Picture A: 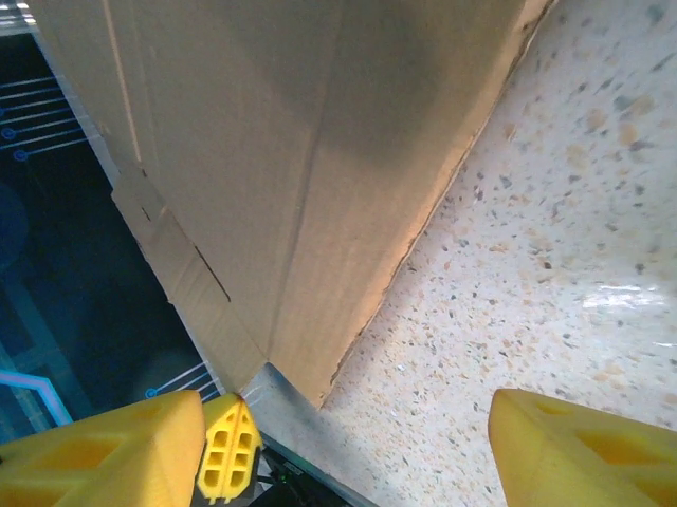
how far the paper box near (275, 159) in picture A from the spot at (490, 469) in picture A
The vector from the paper box near (275, 159) in picture A to the spot at (490, 469) in picture A has a length of 6.5 inches.
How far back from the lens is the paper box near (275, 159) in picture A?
The paper box near (275, 159) in picture A appears at a camera distance of 7.6 inches.
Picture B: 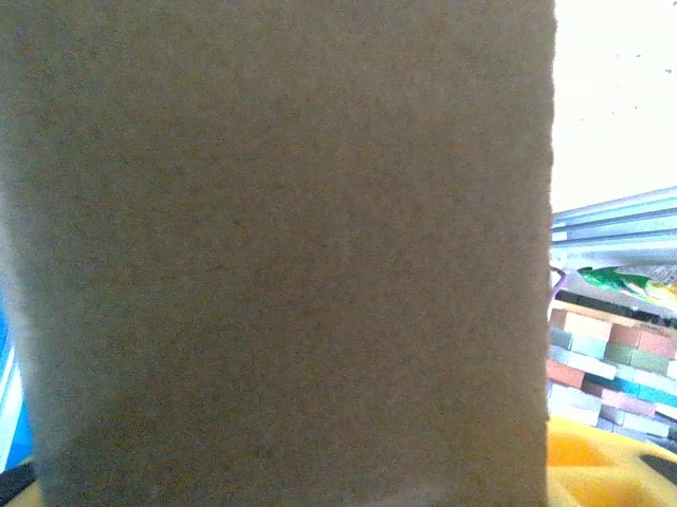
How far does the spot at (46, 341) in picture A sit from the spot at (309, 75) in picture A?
The spot at (46, 341) in picture A lies at a distance from the spot at (309, 75) in picture A of about 26.3 inches.
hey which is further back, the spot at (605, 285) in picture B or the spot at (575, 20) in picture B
For the spot at (605, 285) in picture B versus the spot at (575, 20) in picture B, the deeper object is the spot at (605, 285) in picture B.
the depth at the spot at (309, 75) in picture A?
The image puts the spot at (309, 75) in picture A at a depth of 5.8 inches.
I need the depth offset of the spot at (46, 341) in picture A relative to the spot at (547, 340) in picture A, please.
The difference in camera distance, the spot at (46, 341) in picture A minus the spot at (547, 340) in picture A, is 19.5 inches.
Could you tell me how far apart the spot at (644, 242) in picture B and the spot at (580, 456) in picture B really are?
The distance separating the spot at (644, 242) in picture B and the spot at (580, 456) in picture B is roughly 10.8 inches.
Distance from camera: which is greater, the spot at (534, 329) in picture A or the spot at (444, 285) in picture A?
Ranking the spot at (534, 329) in picture A and the spot at (444, 285) in picture A by depth, the farther comes out as the spot at (444, 285) in picture A.
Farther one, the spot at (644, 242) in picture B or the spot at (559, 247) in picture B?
Measured from the camera, the farther of the spot at (644, 242) in picture B and the spot at (559, 247) in picture B is the spot at (559, 247) in picture B.
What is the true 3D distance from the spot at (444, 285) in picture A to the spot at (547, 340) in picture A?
Taking depth into account, the spot at (444, 285) in picture A and the spot at (547, 340) in picture A are 1.5 inches apart.
